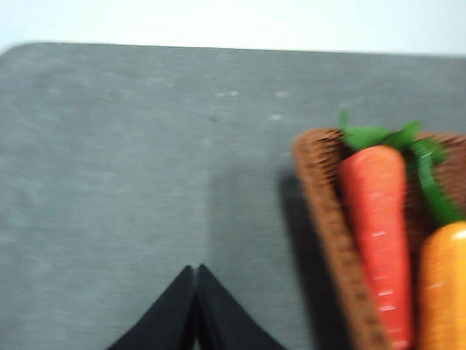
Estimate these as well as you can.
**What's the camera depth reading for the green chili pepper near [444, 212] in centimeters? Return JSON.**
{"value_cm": 28.3}

